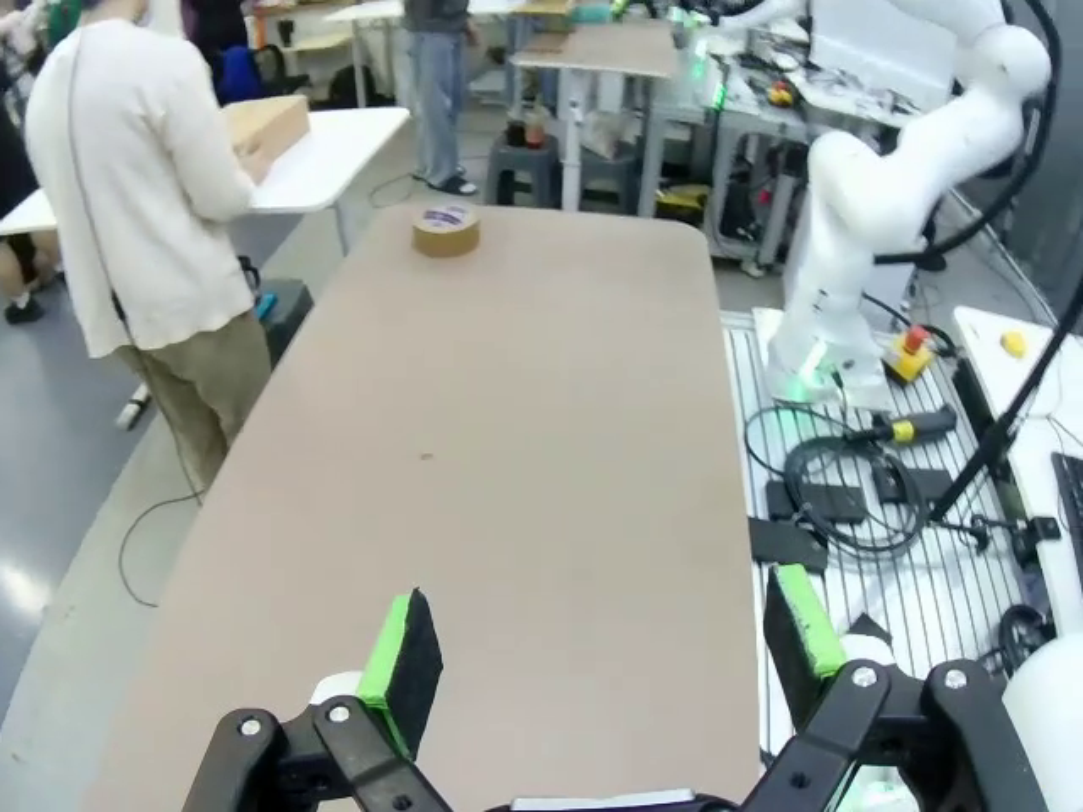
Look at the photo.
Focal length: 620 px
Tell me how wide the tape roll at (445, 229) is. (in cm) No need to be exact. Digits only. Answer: 11
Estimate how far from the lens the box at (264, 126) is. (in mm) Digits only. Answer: 1212
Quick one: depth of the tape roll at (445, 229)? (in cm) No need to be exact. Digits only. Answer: 94
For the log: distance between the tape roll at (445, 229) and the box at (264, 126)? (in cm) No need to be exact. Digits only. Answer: 67
